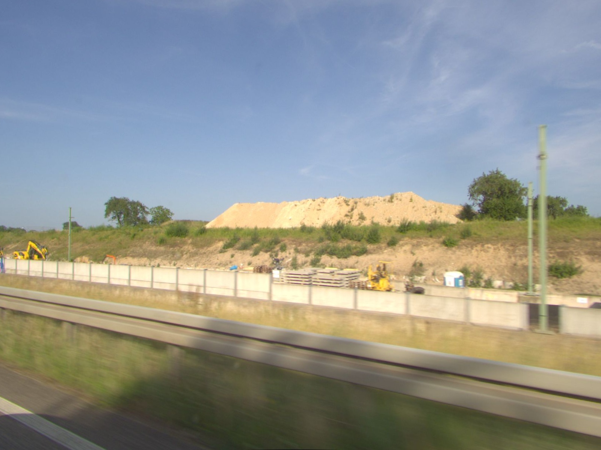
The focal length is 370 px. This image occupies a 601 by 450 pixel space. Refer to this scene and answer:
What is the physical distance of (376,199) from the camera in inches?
2791

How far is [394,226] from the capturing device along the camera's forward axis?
170ft

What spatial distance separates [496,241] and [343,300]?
3101 centimetres

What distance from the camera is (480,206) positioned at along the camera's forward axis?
6384cm

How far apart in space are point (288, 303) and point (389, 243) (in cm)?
3006

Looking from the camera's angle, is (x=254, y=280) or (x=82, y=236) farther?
(x=82, y=236)

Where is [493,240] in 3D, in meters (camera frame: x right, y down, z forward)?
(21.79, 1.72, 42.36)

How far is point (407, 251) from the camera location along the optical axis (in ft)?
149

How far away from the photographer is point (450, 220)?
59.5 m

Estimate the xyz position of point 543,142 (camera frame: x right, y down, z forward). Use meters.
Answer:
(9.13, -2.99, 14.17)

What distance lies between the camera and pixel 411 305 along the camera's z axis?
54.3 ft

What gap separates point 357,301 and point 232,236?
1914 inches

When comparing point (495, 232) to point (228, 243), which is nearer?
point (495, 232)

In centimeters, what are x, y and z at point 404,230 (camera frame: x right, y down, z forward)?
(1390, 68, 4978)

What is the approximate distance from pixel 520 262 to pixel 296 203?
4778 centimetres

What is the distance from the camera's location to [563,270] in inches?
1346

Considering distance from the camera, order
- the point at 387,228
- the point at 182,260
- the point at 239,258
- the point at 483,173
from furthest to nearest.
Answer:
1. the point at 483,173
2. the point at 182,260
3. the point at 239,258
4. the point at 387,228

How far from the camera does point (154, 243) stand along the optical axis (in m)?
66.1

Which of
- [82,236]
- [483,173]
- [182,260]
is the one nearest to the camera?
[182,260]

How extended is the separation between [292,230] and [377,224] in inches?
566

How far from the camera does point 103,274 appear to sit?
2825 centimetres

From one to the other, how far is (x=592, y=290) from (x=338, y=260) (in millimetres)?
25544
